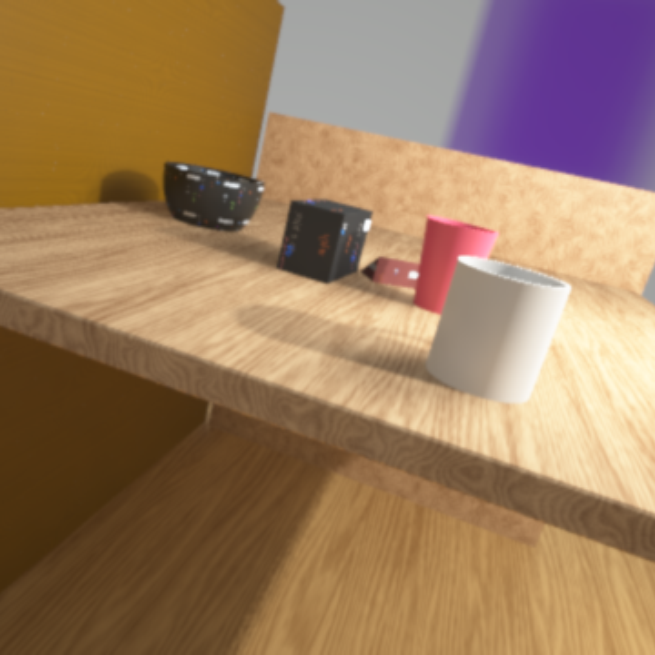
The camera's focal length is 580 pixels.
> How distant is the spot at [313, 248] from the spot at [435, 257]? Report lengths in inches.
5.7 inches.
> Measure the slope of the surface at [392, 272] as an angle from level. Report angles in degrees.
90°.
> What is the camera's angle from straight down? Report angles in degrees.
73°.
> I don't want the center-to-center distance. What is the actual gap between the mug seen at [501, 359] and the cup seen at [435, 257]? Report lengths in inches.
5.5 inches.
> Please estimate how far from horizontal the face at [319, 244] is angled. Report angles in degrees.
90°.
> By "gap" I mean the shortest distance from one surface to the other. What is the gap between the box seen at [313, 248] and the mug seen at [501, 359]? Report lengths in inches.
8.6 inches.
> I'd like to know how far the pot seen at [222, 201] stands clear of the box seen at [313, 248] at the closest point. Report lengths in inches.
5.1 inches.
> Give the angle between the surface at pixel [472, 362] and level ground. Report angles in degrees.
90°.
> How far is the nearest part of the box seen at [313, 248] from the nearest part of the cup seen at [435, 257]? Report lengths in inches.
3.4 inches.
